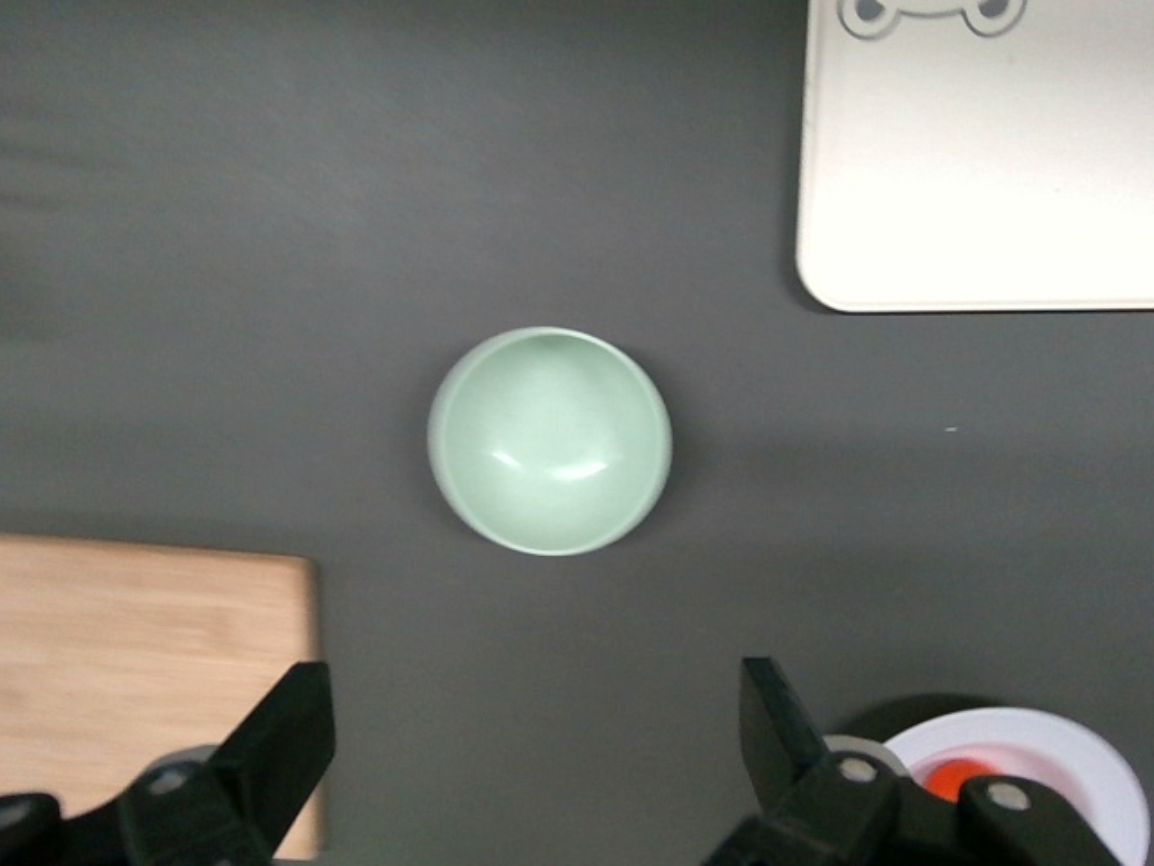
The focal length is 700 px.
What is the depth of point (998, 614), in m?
0.48
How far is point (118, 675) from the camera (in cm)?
49.3
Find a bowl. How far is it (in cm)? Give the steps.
Pixel: (550, 439)
Opposite edges: (428, 442), (671, 442)
Apparent size = 671 - 428 = 243 px
Actual size ≈ 14.3 cm
Distance = focal length · actual size / apparent size = 700 · 14.3 / 243 = 41.2 cm
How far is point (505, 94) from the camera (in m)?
0.42
